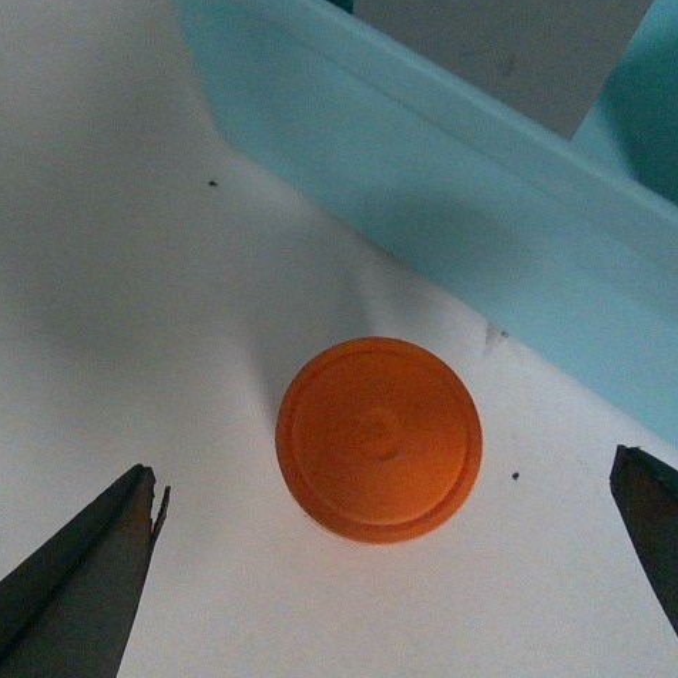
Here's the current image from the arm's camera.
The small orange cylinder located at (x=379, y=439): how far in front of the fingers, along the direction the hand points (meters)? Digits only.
0.022
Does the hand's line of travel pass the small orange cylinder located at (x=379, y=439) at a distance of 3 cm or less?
yes
